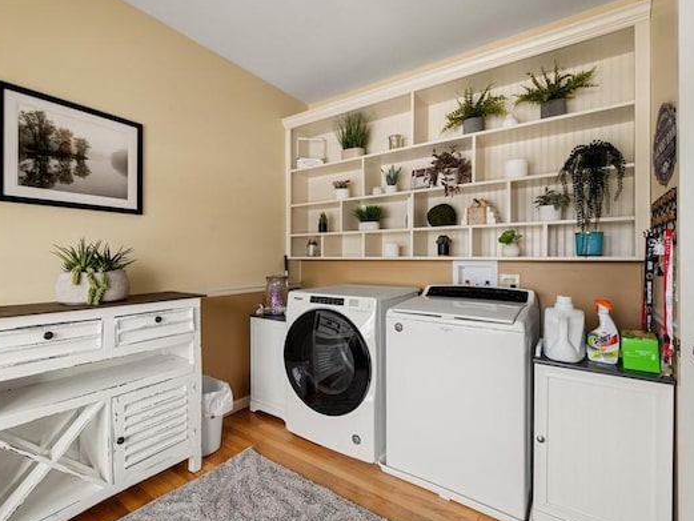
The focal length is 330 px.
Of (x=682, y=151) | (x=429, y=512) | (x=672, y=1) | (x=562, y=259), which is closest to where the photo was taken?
(x=682, y=151)

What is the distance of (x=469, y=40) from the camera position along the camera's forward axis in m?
2.24

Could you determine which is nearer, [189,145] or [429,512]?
[429,512]

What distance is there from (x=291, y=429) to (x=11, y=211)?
1.91 metres

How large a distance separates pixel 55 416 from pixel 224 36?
7.82 ft

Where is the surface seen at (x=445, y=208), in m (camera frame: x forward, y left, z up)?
(2.31, -0.66, 0.36)

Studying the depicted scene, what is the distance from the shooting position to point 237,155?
2.48 metres

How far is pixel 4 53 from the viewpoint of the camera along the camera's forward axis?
1.39 meters

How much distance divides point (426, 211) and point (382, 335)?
1088 mm

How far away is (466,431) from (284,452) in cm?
108

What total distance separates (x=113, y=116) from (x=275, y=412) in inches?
83.7

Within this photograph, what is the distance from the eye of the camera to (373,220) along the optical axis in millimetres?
2596

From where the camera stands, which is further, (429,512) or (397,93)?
(397,93)

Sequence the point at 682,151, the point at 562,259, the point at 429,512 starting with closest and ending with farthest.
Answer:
the point at 682,151
the point at 429,512
the point at 562,259

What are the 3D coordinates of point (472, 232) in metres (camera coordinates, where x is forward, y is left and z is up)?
(2.26, -0.82, 0.19)

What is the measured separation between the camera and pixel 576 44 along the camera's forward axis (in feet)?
6.11

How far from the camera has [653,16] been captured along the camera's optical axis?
1.64 m

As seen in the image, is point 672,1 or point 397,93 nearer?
point 672,1

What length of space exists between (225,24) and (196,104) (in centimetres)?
52

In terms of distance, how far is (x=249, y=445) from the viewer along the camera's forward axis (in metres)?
2.06

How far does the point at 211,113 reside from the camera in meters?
2.28

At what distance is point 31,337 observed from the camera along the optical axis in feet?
3.99

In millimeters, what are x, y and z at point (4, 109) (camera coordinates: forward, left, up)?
(1379, 1529, 671)
